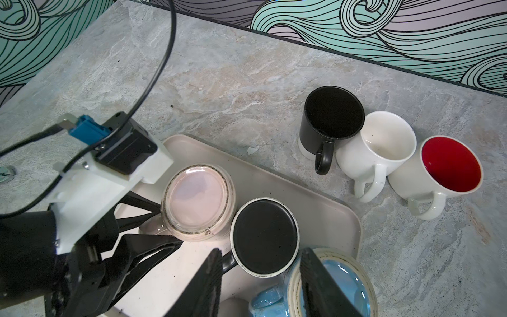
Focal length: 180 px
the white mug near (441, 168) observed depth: 302 mm
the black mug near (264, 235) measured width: 80 mm
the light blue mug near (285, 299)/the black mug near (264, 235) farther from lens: the black mug
